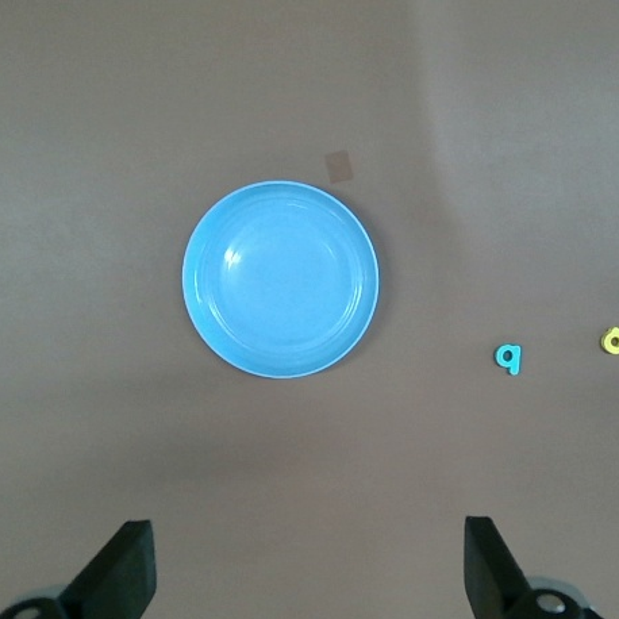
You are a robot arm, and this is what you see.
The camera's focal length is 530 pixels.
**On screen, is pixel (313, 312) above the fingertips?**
Yes.

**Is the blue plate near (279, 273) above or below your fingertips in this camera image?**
In the camera image, the blue plate near (279, 273) is above the fingertips.

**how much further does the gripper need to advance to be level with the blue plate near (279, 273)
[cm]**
Looks like 38.8 cm.

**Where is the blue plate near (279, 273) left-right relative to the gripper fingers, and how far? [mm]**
Looks like 58 mm left.

